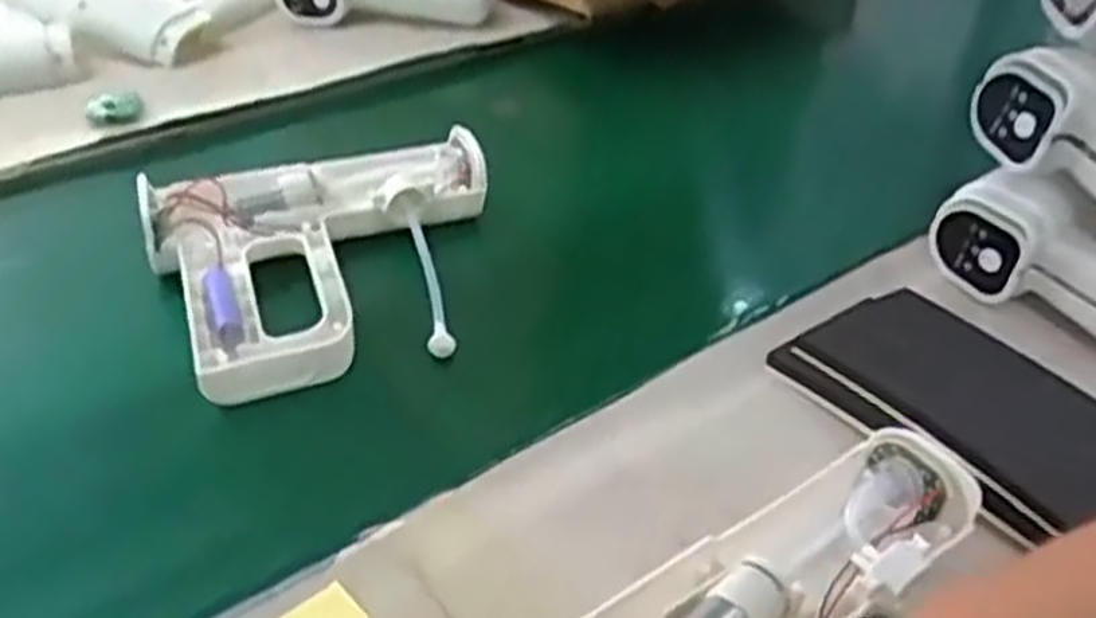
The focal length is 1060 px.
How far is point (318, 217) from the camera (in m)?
0.600
